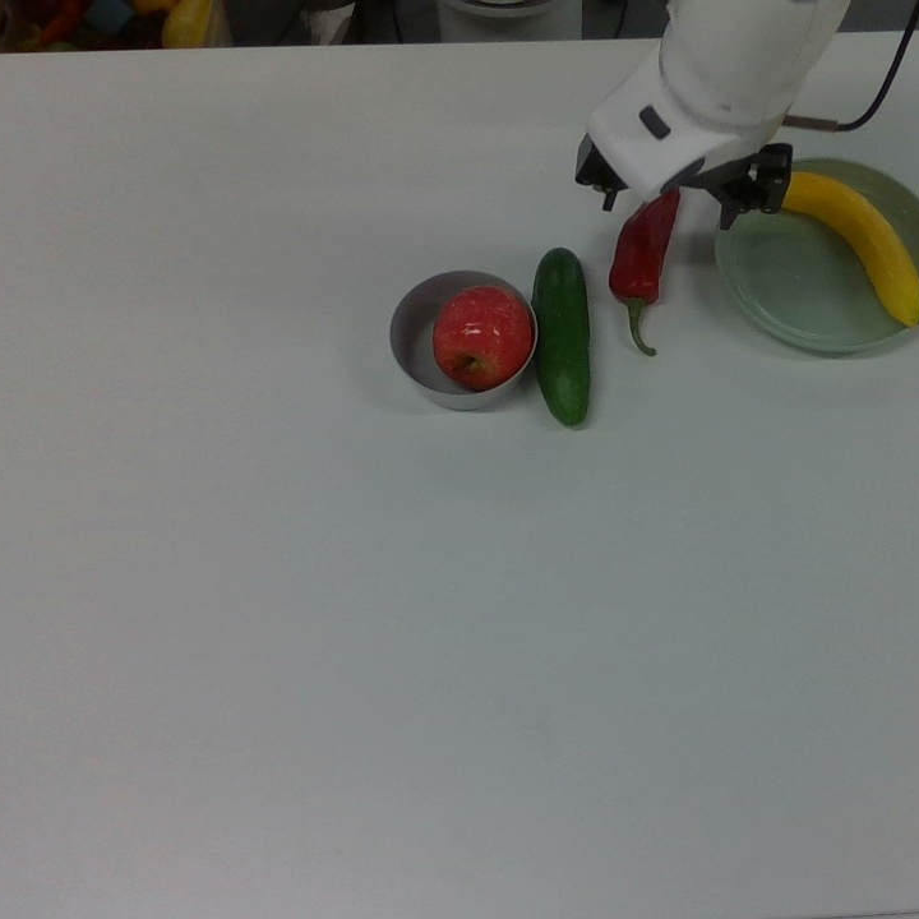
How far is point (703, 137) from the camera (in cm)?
66.4
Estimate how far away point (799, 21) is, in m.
0.57
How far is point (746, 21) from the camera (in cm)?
57.3
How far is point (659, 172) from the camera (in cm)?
66.7
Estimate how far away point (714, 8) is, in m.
0.58
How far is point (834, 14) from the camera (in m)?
0.58
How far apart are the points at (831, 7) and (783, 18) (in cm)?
2.6
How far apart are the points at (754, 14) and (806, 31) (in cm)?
3.0
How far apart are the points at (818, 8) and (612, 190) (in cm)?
28.4
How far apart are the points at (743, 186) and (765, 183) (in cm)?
4.3
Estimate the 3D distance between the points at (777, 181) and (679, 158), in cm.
14.8
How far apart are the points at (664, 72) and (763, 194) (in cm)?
18.7
